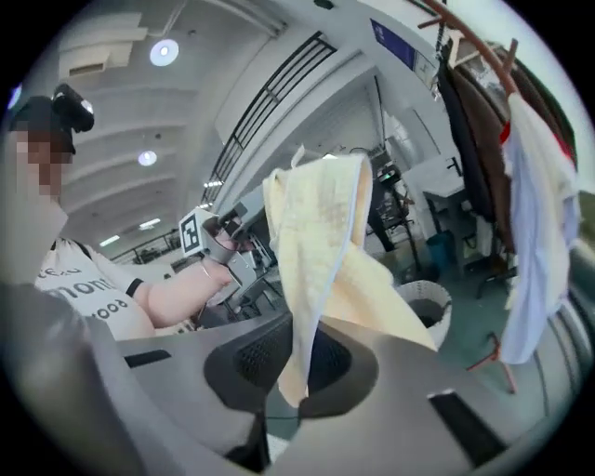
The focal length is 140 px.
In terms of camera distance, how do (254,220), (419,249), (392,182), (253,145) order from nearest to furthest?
(254,220) → (392,182) → (419,249) → (253,145)

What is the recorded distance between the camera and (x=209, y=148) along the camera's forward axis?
3.29m

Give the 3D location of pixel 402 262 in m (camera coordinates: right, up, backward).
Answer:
(1.324, -0.268, -1.545)

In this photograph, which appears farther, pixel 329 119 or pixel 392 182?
pixel 329 119

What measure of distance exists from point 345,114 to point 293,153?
138.2 cm

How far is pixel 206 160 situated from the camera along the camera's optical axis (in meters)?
3.58

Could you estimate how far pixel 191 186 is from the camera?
14.611 ft

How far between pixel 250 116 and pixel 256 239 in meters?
3.31

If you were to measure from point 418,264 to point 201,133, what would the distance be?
18.781 feet

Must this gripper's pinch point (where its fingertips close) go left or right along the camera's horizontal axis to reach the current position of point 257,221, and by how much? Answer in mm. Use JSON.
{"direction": "left", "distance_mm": 50}

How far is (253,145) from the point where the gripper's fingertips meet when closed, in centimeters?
284.4

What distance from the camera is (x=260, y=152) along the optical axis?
7.289ft

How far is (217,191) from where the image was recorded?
12.613 feet

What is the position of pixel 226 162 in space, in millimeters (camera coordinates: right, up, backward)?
(-1832, 2030, -3086)

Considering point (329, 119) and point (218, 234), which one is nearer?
point (218, 234)

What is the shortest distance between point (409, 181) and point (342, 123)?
2.22m

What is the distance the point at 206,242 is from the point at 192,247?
0.03 metres

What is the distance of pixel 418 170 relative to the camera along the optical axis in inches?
47.15

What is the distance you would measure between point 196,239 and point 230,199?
142.30 inches

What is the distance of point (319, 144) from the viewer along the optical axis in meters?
3.08

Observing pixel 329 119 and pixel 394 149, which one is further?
pixel 329 119

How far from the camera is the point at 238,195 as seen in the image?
119.82 inches

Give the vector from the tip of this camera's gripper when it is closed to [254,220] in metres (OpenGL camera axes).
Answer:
(-0.051, 0.081, -0.074)

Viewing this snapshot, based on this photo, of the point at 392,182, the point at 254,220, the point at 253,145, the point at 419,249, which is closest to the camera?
the point at 254,220

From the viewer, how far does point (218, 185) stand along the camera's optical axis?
367.3cm

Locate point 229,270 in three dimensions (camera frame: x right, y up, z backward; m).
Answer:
(-0.104, -0.043, -0.198)
